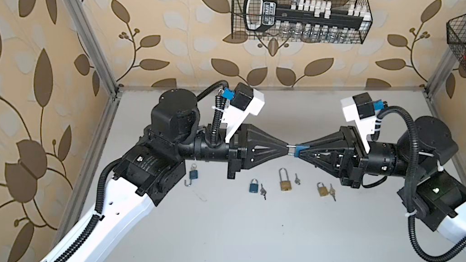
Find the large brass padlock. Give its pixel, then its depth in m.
(285, 185), 0.975 m
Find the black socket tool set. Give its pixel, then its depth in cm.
(304, 18), 84.7 cm
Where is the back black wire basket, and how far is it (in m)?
(292, 3), 0.833 m
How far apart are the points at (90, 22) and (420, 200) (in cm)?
104.6
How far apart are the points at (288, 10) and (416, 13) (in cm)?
45.6
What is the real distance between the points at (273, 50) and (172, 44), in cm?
33.9
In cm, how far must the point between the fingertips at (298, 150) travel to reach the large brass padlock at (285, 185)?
42.2
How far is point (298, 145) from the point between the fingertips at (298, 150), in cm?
0.9
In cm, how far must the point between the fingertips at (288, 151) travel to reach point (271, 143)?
3.9
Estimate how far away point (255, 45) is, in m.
1.13
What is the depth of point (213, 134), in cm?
50.8
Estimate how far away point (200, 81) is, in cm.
124.5
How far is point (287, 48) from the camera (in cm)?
113.0
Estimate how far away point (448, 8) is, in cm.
101.2
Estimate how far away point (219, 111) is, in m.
0.52
